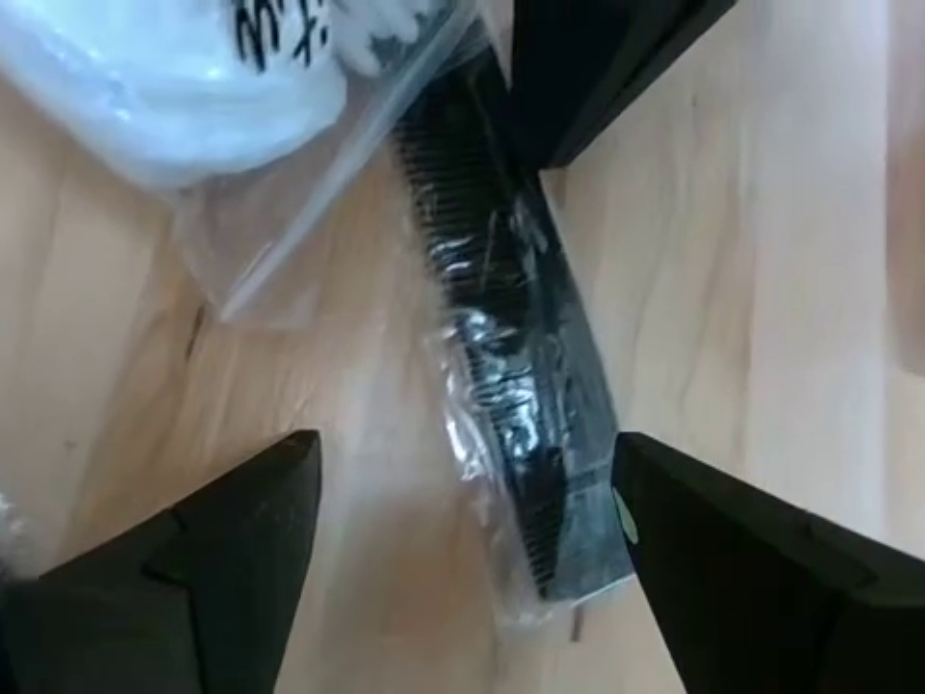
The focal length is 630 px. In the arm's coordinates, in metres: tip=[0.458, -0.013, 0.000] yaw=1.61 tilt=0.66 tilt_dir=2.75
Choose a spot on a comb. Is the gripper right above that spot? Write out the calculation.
Comb: at (509, 428)
Going straight down, the gripper lands at: (446, 460)
Offset right in the image ~ 0.014 m
Offset up in the image ~ 0.005 m
Image right, in the arm's axes = (cos(yaw), sin(yaw)) = (cos(1.61), sin(1.61)) = (-0.039, 0.999)
Image up, in the arm's axes = (-sin(yaw), cos(yaw)) = (-0.999, -0.039)
Move = offset right * image right + offset up * image up = 0.014 * (-0.039, 0.999) + 0.005 * (-0.999, -0.039) = (-0.006, 0.014) m
New position = tip + move = (0.458, -0.013) + (-0.006, 0.014) = (0.452, 0.001) m
Length of the move = sqrt((-0.006)**2 + 0.014**2) = 0.015 m
Lined up (within 0.02 m)? 0.015 < 0.02, so yes
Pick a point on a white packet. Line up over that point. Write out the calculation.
White packet: at (220, 70)
Going straight down, the gripper lands at: (446, 460)
Offset right in the image ~ -0.046 m
Offset up in the image ~ 0.058 m
Image right, in the arm's axes = (cos(yaw), sin(yaw)) = (cos(1.61), sin(1.61)) = (-0.039, 0.999)
Image up, in the arm's axes = (-sin(yaw), cos(yaw)) = (-0.999, -0.039)
Move = offset right * image right + offset up * image up = -0.046 * (-0.039, 0.999) + 0.058 * (-0.999, -0.039) = (-0.056, -0.048) m
New position = tip + move = (0.458, -0.013) + (-0.056, -0.048) = (0.402, -0.061) m
Length of the move = sqrt((-0.056)**2 + (-0.048)**2) = 0.074 m
Lined up to begin with (within 0.02 m)? 0.074 >= 0.02, so no
